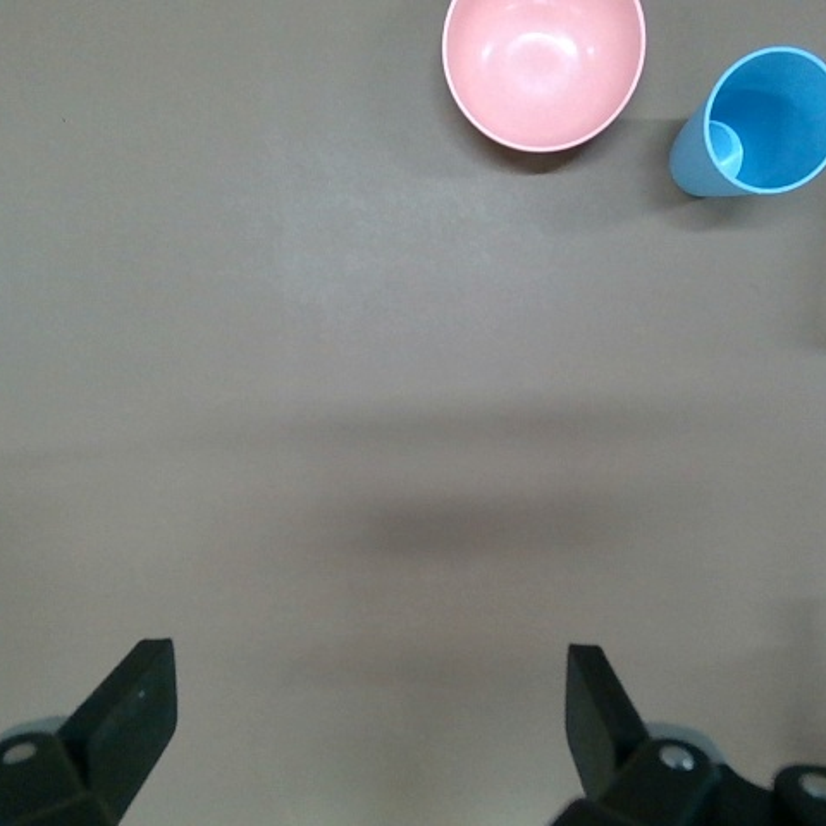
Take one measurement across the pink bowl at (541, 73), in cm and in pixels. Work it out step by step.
Actual size ≈ 13.0 cm
Edges: (446, 75), (639, 75)
Apparent size = 639 − 446 = 193 px
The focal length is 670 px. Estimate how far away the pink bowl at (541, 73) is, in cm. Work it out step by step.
Distance = focal length × actual size ÷ apparent size = 670 × 13.0 ÷ 193 = 45.1 cm
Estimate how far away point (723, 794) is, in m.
0.10
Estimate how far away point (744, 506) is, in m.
0.54
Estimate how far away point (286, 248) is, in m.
0.52
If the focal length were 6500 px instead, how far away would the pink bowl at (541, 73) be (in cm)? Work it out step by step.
Distance = focal length × actual size ÷ apparent size = 6500 × 13.0 ÷ 193 = 437.8 cm
